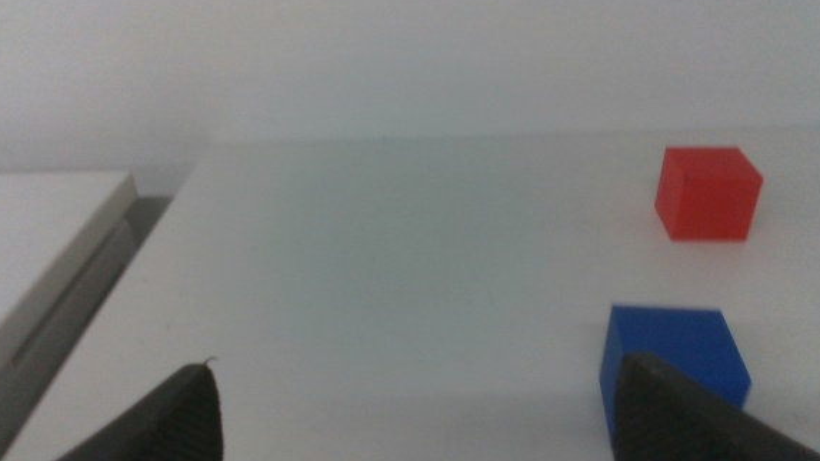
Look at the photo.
- Cutting away the image from the bottom up, is the blue cube at pixel (683, 334) gone before the red cube at pixel (712, 181)?
A: yes
B: no
- A
- Is the statement 'the red cube at pixel (712, 181) is to the left of the gripper, as the camera sees it' true or false?
A: false
B: true
- A
